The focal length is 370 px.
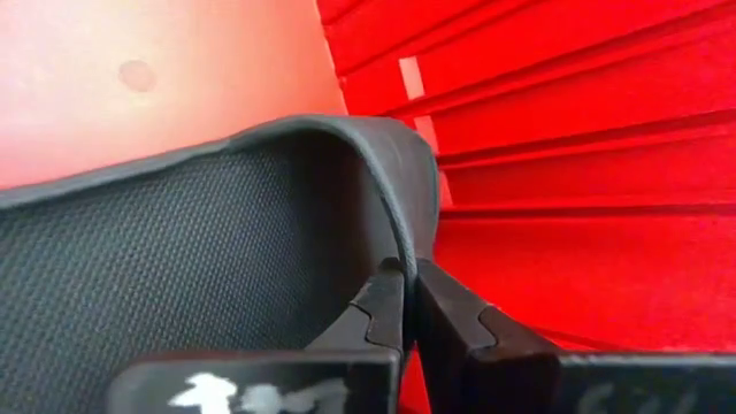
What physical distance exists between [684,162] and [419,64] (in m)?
0.118

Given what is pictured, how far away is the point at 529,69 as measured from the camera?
151 mm

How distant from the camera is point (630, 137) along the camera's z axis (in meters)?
0.134

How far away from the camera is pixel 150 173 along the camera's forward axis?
12.1cm

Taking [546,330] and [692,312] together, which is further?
[546,330]

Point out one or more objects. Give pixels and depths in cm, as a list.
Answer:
- black slide [208, 243]: 13.0 cm

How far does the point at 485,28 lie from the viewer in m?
0.158

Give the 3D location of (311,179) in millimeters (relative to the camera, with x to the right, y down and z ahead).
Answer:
(-24, -11, 153)

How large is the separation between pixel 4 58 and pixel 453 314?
0.604 ft

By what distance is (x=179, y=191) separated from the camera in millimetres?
126

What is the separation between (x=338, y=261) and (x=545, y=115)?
10.6 centimetres

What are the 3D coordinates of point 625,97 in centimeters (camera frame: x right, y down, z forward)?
(9.1, -4.0, 13.2)

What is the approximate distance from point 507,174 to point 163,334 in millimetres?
153

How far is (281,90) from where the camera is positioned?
0.213 metres

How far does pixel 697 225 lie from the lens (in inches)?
5.02

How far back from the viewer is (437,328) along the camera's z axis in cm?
7.5

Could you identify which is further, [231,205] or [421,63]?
[421,63]

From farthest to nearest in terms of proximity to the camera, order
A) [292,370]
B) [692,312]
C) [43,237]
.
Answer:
[692,312]
[43,237]
[292,370]
